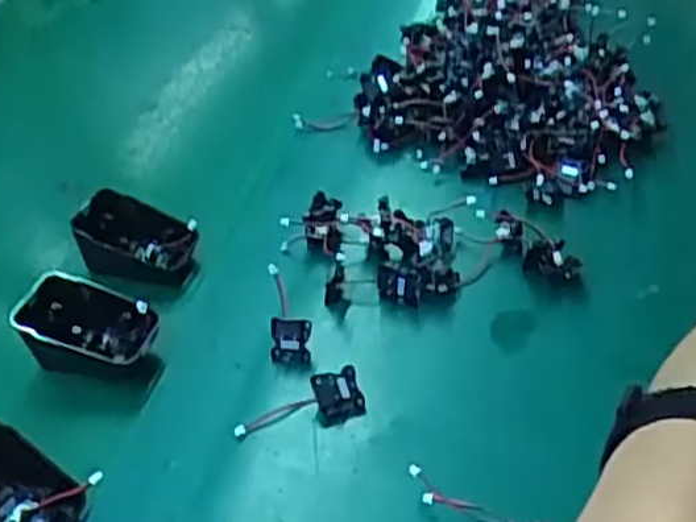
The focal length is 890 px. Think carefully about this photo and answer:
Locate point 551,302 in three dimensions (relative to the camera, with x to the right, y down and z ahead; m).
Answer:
(0.114, 0.023, 0.495)

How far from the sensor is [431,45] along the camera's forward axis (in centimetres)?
76.6

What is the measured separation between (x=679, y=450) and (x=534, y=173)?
0.306m

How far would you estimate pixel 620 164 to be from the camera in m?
0.571

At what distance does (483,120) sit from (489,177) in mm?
49

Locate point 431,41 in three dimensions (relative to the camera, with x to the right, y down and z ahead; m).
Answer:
(0.072, -0.189, 0.762)

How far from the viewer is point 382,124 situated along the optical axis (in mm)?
640

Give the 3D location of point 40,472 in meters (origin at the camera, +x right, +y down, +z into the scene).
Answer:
(-0.142, 0.098, 0.416)

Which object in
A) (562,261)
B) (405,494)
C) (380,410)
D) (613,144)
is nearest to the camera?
(405,494)

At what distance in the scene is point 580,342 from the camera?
0.468 metres

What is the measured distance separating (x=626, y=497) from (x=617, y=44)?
46.0 centimetres

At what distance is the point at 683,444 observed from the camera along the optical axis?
0.291 m

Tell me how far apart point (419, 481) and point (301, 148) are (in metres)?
0.361

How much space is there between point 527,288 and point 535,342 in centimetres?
4.2

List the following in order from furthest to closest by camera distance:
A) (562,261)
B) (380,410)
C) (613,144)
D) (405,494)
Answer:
1. (613,144)
2. (562,261)
3. (380,410)
4. (405,494)

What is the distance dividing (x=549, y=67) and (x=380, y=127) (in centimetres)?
12.7

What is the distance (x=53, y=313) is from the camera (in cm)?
49.2

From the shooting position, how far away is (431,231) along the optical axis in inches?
21.42

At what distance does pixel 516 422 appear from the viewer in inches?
17.23

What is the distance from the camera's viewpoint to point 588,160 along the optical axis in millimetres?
580

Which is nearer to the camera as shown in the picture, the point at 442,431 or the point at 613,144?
the point at 442,431
